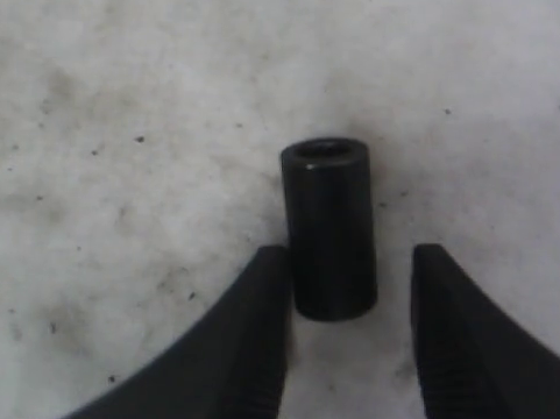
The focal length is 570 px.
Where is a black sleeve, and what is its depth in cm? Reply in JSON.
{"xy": [327, 227], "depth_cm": 11.0}
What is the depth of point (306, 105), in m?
0.12
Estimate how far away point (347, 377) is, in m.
0.14
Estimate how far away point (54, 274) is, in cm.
12.4
